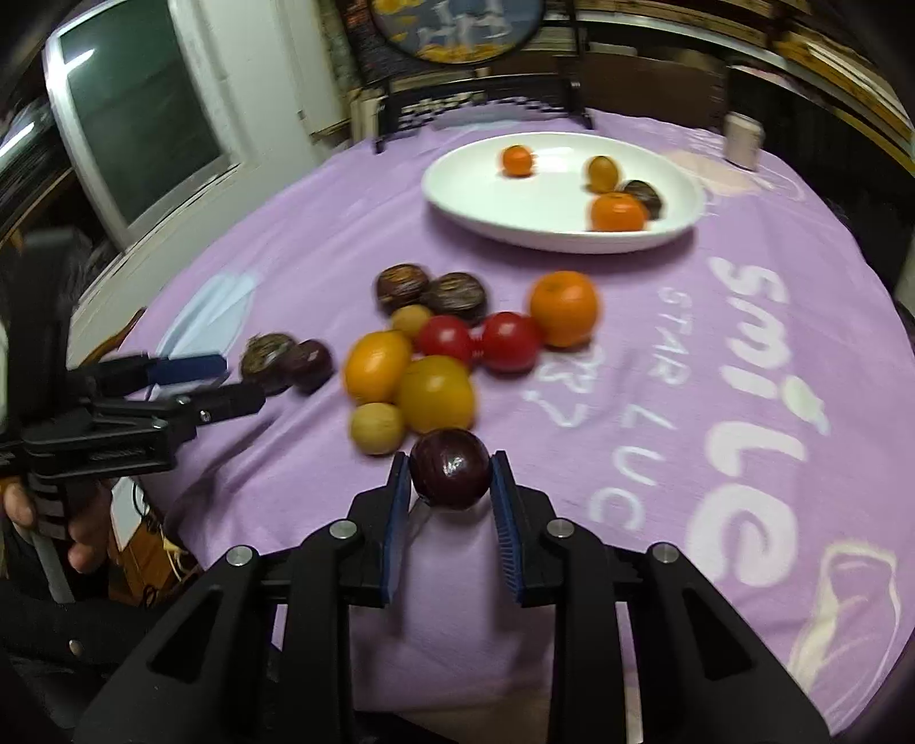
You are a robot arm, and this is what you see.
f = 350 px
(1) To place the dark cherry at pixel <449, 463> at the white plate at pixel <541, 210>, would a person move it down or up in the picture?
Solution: up
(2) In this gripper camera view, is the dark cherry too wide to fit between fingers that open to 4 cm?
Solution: No
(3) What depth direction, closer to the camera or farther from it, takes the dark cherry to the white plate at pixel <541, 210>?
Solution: farther
